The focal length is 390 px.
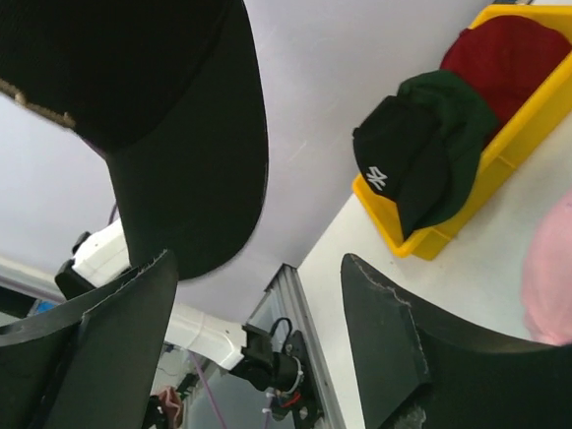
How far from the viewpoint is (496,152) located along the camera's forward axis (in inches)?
18.86

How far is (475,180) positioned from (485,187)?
1.77 inches

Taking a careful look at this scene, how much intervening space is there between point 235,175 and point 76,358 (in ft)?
0.39

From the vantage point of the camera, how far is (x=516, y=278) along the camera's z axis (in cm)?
44.6

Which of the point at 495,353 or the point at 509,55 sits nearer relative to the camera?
the point at 495,353

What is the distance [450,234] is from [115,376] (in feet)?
1.75

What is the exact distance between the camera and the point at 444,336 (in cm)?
7.2

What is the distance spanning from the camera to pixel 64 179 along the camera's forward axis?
2.635 ft

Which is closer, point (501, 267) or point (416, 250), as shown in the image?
point (501, 267)

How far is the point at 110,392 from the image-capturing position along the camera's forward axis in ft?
0.29

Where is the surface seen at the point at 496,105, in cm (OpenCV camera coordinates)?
(28.0, -14.4, 51.6)

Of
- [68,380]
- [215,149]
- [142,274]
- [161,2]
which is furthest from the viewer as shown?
[215,149]

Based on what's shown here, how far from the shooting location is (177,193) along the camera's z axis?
188mm

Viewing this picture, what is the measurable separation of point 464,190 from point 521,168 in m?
0.09

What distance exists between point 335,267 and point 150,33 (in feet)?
2.26

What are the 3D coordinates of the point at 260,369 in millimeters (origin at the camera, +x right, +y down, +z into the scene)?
(-44, 265, 654)

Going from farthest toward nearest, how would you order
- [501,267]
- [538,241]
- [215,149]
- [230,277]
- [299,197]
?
1. [230,277]
2. [299,197]
3. [501,267]
4. [538,241]
5. [215,149]

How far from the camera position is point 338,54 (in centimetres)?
77.8

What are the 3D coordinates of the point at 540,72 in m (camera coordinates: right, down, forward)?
(0.327, -0.183, 0.500)

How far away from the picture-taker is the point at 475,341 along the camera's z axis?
0.07m

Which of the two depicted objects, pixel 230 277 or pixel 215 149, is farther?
pixel 230 277

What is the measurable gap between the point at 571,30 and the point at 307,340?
2.038ft

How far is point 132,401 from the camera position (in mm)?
103
